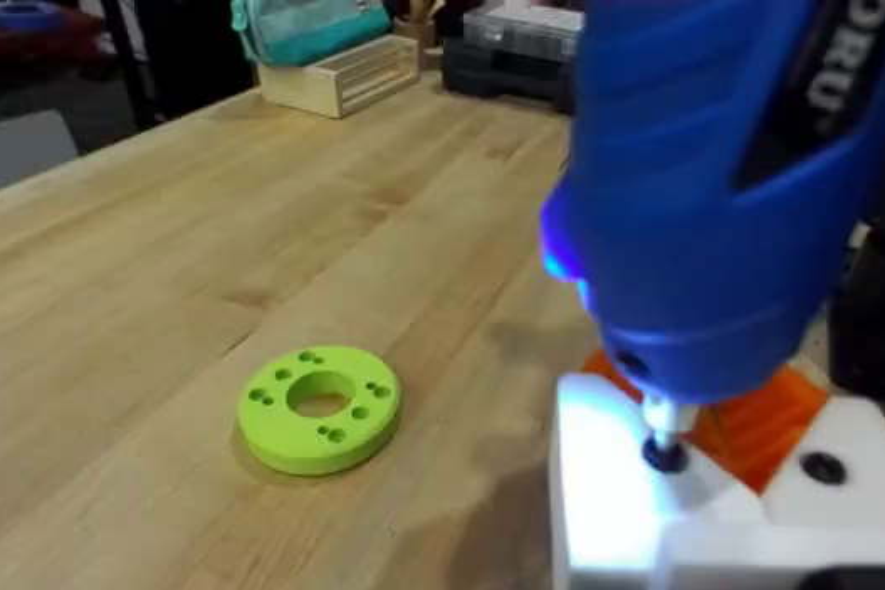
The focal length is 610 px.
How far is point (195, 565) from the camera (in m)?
0.288
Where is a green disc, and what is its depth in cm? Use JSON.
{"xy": [301, 444], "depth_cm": 32.4}
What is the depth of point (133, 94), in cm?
237.2
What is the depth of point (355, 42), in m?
0.780
